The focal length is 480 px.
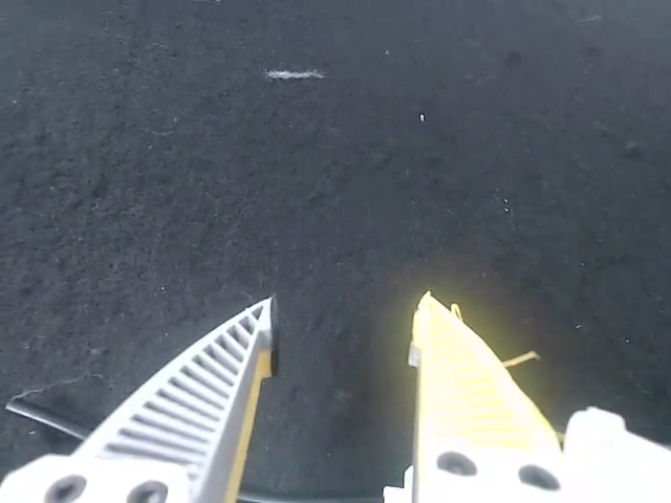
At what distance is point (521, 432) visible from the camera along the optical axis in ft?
0.27

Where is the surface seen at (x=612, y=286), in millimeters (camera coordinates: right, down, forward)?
(128, 19, 212)

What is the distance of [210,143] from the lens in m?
0.25

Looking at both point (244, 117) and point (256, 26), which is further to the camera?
point (256, 26)

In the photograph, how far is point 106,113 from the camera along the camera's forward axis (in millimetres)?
259

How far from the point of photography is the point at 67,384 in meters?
0.18

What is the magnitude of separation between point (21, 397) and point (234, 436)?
12.6 centimetres

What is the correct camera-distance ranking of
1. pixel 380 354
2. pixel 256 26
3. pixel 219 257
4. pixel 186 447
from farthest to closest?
pixel 256 26 → pixel 219 257 → pixel 380 354 → pixel 186 447

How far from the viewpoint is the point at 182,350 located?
188 mm

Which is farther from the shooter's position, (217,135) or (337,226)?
(217,135)

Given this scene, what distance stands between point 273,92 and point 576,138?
0.17m

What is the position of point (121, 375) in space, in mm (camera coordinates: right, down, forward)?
(-77, 51, 183)

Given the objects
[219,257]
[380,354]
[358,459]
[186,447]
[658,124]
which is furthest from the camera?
[658,124]

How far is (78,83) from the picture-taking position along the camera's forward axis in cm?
27.1

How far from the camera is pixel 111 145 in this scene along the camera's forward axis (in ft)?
0.81

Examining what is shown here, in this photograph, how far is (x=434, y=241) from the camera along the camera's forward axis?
22.1 cm

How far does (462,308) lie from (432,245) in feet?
0.11

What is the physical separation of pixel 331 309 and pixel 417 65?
0.17 m

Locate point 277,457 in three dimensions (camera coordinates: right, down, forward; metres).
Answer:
(-0.016, 0.076, 0.169)

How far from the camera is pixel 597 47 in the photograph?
30.6 cm

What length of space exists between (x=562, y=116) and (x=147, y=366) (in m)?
0.25

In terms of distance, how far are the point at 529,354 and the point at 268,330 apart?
4.75 inches

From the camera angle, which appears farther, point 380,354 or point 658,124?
point 658,124
